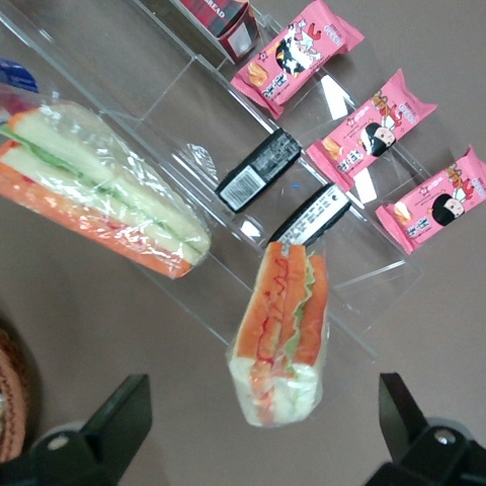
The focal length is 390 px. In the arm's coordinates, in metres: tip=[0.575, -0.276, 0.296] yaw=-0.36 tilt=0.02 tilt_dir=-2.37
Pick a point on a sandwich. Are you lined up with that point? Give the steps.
Sandwich: at (279, 334)
Where the gripper would land: (277, 316)
Offset right in the image ≈ 0.002 m
Offset up in the image ≈ -0.007 m
Image right, in the arm's axes = (cos(yaw), sin(yaw)) = (cos(-0.36), sin(-0.36)) = (0.936, -0.352)
Image up, in the arm's axes = (-sin(yaw), cos(yaw)) = (0.352, 0.936)
Move = offset right × image right + offset up × image up = 0.002 × (0.936, -0.352) + (-0.007) × (0.352, 0.936) = (-0.001, -0.007) m
Target = tip + move = (0.575, -0.276) + (-0.001, -0.007) = (0.574, -0.283) m
Distance to move = √((-0.001)² + (-0.007)²) = 0.007 m
Lined up (within 0.02 m)? 0.007 < 0.02, so yes
